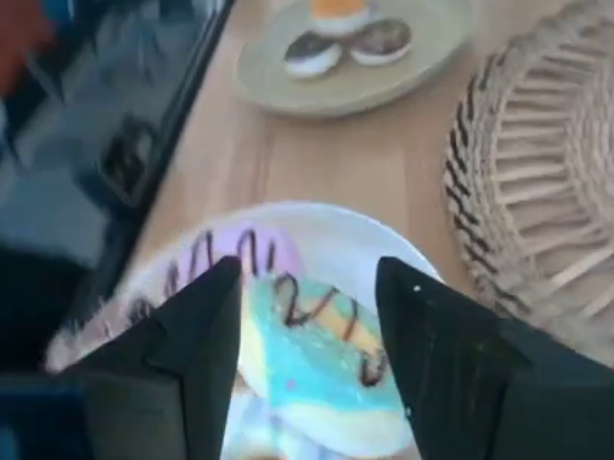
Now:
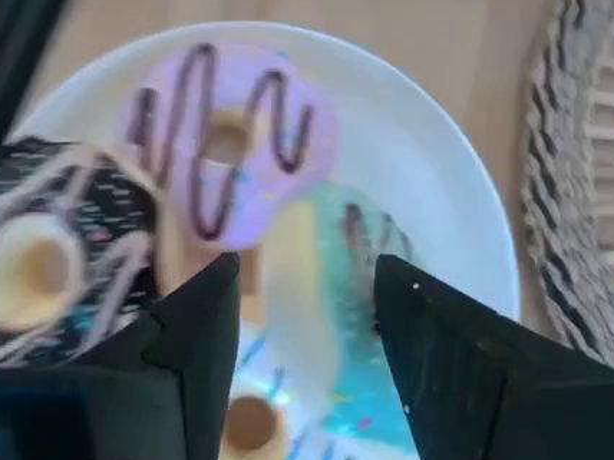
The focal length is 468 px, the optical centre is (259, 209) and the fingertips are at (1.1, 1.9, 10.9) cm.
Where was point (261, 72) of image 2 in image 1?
[240, 233]
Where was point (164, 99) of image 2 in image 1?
[184, 270]
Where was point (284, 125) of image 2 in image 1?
[257, 258]
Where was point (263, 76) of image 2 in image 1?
[241, 235]
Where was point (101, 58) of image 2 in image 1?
[155, 258]
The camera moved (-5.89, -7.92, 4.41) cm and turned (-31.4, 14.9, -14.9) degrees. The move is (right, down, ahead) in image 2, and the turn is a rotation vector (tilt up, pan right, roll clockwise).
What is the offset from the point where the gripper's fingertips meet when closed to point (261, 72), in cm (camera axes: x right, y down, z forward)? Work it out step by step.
Match in image 1: (240, 233)
Lens distortion: small
Corrected for the turn = (240, 233) rotated by (31.4, -14.9, 14.9) degrees = (132, -75)
Disparity in y = -75 − 72 = -147 px
Pixels from centre = -75 − 209 = -284 px
Depth = (focal length × move down − pixels from centre × move ahead) ÷ disparity = (468 × (-7.92) − (-284) × 4.41) ÷ (-147) = (-3706.56 − (-1252.44)) ÷ (-147) = -2454.12 ÷ (-147) = 16.7 cm
Right of the camera = (x − centre x) × depth ÷ focal length = (261 − 259) × 16.7 ÷ 468 = 0.1 cm
Down from the camera = (y − centre y) × depth ÷ focal length = (72 − 209) × 16.7 ÷ 468 = -4.9 cm
From the fingertips = (right, down, depth) − fingertips = (0.1, -4.9, 16.7) − (1.1, 1.9, 10.9) = (-1.0, -6.8, 5.8) cm
Between the fingers? no
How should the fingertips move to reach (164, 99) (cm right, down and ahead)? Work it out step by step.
Match in image 1: (184, 270)
Lens distortion: small
Corrected for the turn = (184, 270) rotated by (31.4, -14.9, 14.9) degrees = (55, -50)
Disparity in y = -50 − 99 = -149 px
Pixels from centre = -50 − 209 = -259 px
Depth = (focal length × move down − pixels from centre × move ahead) ÷ disparity = (468 × (-7.92) − (-259) × 4.41) ÷ (-149) = (-3706.56 − (-1142.19)) ÷ (-149) = -2564.37 ÷ (-149) = 17.2 cm
Right of the camera = (x − centre x) × depth ÷ focal length = (164 − 259) × 17.2 ÷ 468 = -3.5 cm
Down from the camera = (y − centre y) × depth ÷ focal length = (99 − 209) × 17.2 ÷ 468 = -4.0 cm
From the fingertips = (right, down, depth) − fingertips = (-3.5, -4.0, 17.2) − (1.1, 1.9, 10.9) = (-4.6, -5.9, 6.3) cm
Between the fingers? no
